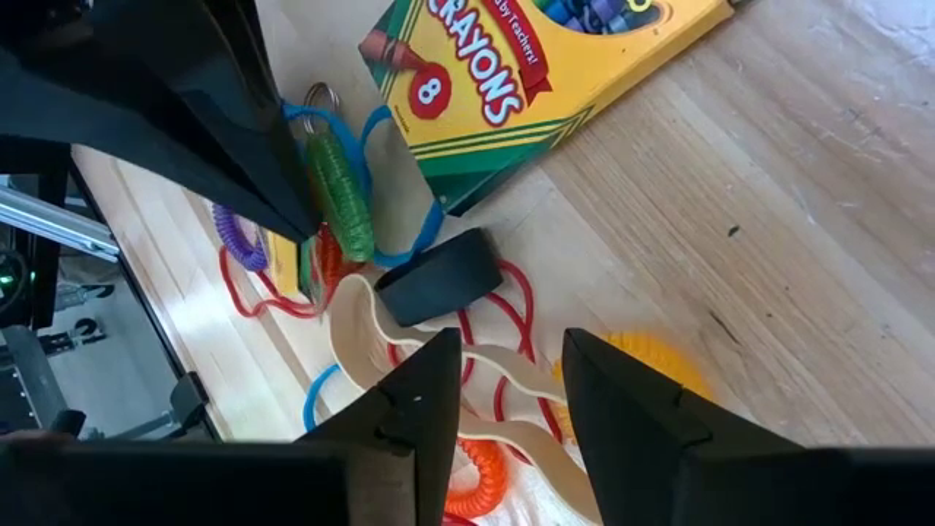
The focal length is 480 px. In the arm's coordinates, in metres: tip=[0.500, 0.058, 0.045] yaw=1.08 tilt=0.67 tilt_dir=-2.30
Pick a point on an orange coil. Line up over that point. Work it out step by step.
Orange coil: pixel (472, 503)
Where the gripper would land: (601, 297)
Gap right in the picture ≈ -0.045 m
Gap up in the picture ≈ -0.092 m
Picture right, in the arm's axes = (cos(yaw), sin(yaw)) = (cos(1.08), sin(1.08)) = (0.471, 0.882)
Picture up, in the arm's axes = (-sin(yaw), cos(yaw)) = (-0.882, 0.471)
Move = gap right × picture right + gap up × picture up = -0.045 × (0.471, 0.882) + (-0.092) × (-0.882, 0.471) = (0.060, -0.083) m
New position = tip + move = (0.500, 0.058) + (0.060, -0.083) = (0.560, -0.025) m
Length of the move = √(0.060² + (-0.083)²) = 0.102 m
Lined up to begin with (within 0.02 m)? 0.102 ≥ 0.02, so no
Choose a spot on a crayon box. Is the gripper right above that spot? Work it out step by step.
Crayon box: pixel (498, 72)
Where the gripper would land: (601, 297)
Gap right in the picture ≈ -0.028 m
Gap up in the picture ≈ 0.068 m
Picture right, in the arm's axes = (cos(yaw), sin(yaw)) = (cos(1.08), sin(1.08)) = (0.471, 0.882)
Picture up, in the arm's axes = (-sin(yaw), cos(yaw)) = (-0.882, 0.471)
Move = gap right × picture right + gap up × picture up = -0.028 × (0.471, 0.882) + 0.068 × (-0.882, 0.471) = (-0.073, 0.007) m
New position = tip + move = (0.500, 0.058) + (-0.073, 0.007) = (0.427, 0.065) m
Length of the move = √((-0.073)² + 0.007²) = 0.073 m
Lined up (within 0.02 m)? 0.073 ≥ 0.02, so no
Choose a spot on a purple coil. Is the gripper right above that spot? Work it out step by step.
Purple coil: pixel (249, 253)
Where the gripper would land: (601, 297)
Gap right in the picture ≈ -0.194 m
Gap up in the picture ≈ -0.007 m (as if seen from straight overhead; perspective puts the point's pixel above the landing spot)
Picture right, in the arm's axes = (cos(yaw), sin(yaw)) = (cos(1.08), sin(1.08)) = (0.471, 0.882)
Picture up, in the arm's axes = (-sin(yaw), cos(yaw)) = (-0.882, 0.471)
Move = gap right × picture right + gap up × picture up = -0.194 × (0.471, 0.882) + (-0.007) × (-0.882, 0.471) = (-0.085, -0.174) m
New position = tip + move = (0.500, 0.058) + (-0.085, -0.174) = (0.415, -0.116) m
Length of the move = √((-0.085)² + (-0.174)²) = 0.194 m
Lined up (within 0.02 m)? 0.194 ≥ 0.02, so no
